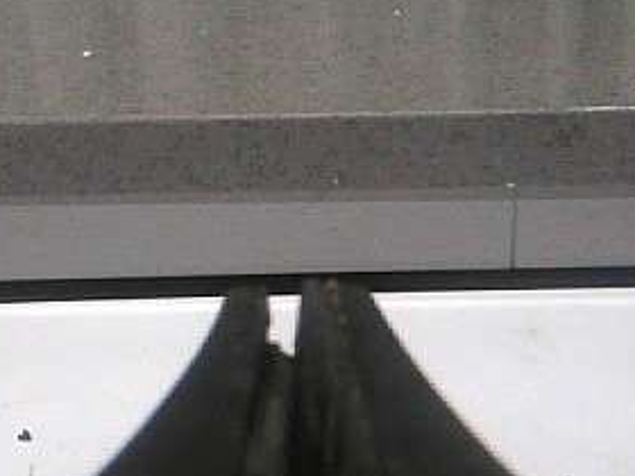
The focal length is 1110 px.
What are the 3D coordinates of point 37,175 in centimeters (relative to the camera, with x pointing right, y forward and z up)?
(-13.6, 53.9, 3.0)

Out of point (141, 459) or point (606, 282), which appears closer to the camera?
point (141, 459)

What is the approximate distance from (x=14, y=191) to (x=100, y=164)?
0.149ft

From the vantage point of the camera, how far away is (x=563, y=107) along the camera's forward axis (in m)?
0.53

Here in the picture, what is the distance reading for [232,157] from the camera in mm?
533

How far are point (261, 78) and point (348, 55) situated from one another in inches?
2.39

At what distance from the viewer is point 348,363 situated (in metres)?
0.10

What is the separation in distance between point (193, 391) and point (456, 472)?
26mm

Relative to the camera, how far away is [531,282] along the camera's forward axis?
57.4 cm

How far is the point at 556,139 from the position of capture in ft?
1.73

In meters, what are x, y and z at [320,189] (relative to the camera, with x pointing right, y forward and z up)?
(0.002, 0.541, 0.024)

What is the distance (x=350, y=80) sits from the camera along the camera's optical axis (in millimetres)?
571

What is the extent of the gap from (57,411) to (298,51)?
24.8cm

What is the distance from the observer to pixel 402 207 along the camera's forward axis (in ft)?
1.81

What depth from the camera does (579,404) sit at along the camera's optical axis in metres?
0.47

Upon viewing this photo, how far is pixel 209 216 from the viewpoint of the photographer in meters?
0.55

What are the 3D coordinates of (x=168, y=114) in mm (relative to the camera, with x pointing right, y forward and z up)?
(-72, 531, 59)

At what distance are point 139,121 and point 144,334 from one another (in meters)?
0.10

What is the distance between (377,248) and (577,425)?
144 mm
